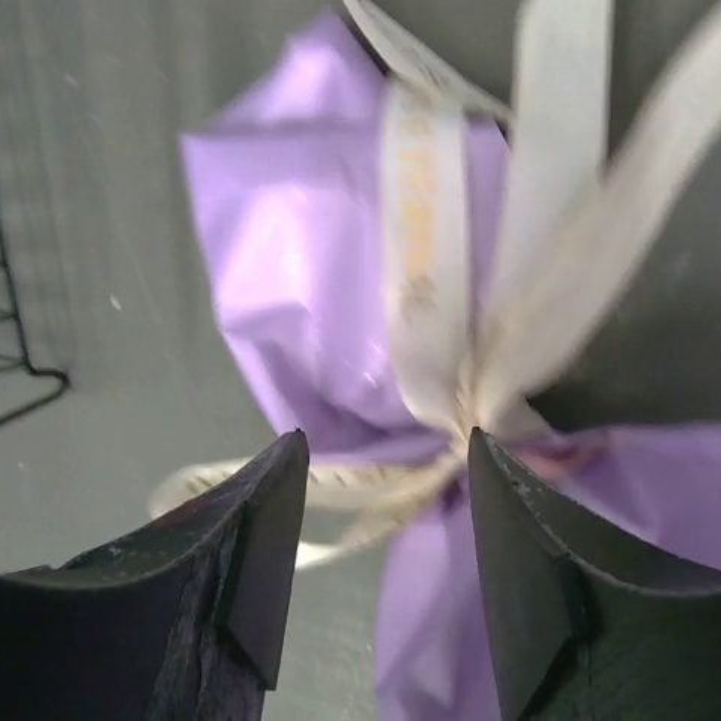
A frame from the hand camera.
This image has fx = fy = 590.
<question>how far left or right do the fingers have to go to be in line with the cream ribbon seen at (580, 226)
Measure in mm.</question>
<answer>right: 54</answer>
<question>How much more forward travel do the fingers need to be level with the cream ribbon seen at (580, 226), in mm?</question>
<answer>55</answer>
